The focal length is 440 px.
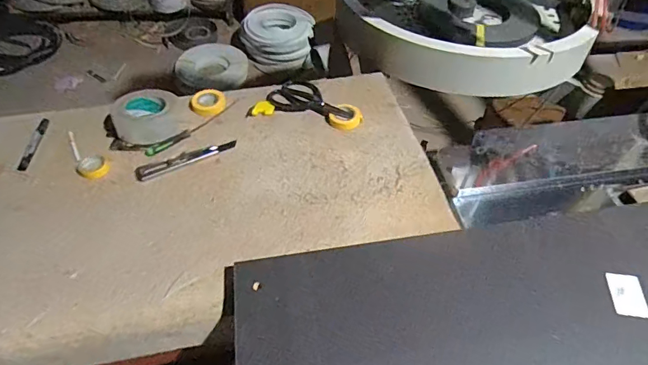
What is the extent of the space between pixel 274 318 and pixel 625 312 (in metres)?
0.461

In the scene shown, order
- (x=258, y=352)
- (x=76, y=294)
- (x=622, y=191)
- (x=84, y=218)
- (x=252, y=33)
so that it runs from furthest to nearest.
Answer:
1. (x=252, y=33)
2. (x=622, y=191)
3. (x=84, y=218)
4. (x=76, y=294)
5. (x=258, y=352)

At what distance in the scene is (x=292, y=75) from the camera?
7.774 feet

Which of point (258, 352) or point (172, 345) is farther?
point (172, 345)

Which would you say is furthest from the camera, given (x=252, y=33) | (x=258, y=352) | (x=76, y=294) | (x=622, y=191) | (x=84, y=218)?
(x=252, y=33)

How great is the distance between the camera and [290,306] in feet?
1.951

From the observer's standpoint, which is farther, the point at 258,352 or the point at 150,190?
the point at 150,190

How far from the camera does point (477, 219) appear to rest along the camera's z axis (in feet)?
2.426

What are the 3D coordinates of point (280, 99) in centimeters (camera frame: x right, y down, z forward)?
(-9.0, -17.2, 91.2)

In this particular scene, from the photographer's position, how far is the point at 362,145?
33.16 inches

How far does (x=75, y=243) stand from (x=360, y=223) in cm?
45.4

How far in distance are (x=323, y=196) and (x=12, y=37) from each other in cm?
234.6

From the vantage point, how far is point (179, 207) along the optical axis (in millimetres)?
735

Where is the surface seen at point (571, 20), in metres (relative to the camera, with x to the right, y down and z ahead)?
(0.670, -0.437, 1.185)

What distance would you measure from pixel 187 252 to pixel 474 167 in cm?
78.9

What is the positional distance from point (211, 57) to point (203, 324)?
6.707 feet

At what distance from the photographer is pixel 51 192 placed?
0.757 m

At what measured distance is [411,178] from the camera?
78.8cm

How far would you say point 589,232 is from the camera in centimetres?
66.9

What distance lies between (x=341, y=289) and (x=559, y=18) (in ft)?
3.307

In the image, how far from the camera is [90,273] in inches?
26.03

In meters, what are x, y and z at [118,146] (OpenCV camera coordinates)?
(-0.383, -0.067, 0.818)
